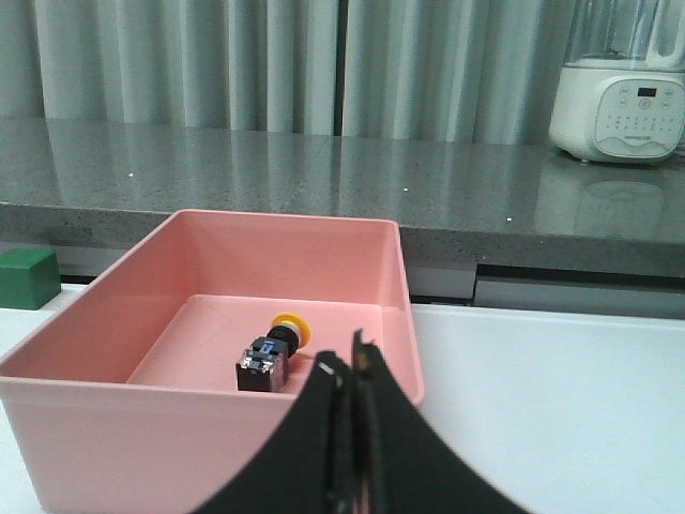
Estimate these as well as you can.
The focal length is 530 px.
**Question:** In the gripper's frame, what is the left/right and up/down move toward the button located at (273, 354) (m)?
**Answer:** left 0.058 m, then down 0.162 m

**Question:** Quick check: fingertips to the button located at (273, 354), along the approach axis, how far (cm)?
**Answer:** approximately 26.9 cm

